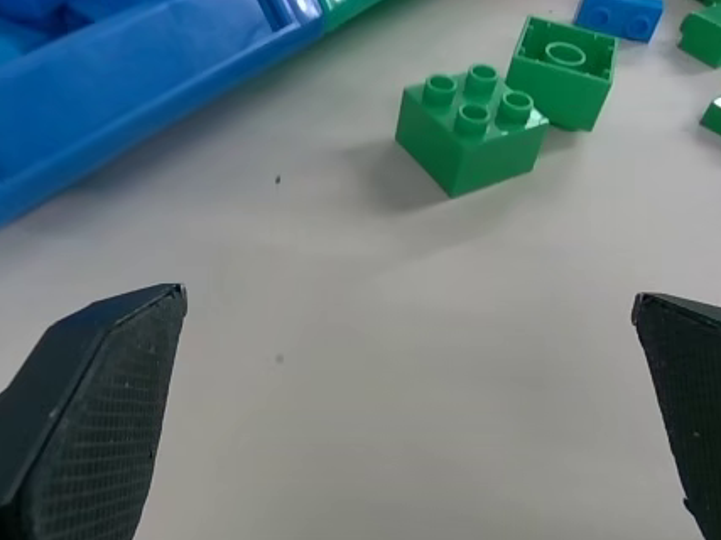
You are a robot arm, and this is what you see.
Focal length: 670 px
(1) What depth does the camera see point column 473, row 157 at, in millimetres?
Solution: approx. 191 mm
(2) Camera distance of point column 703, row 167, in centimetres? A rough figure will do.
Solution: approx. 22 cm
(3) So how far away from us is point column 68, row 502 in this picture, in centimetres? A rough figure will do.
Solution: approx. 6 cm
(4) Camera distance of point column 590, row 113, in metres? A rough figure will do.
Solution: approx. 0.22 m
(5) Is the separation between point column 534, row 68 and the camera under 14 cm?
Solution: no
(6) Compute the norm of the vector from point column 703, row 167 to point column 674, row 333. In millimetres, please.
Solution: approx. 153 mm
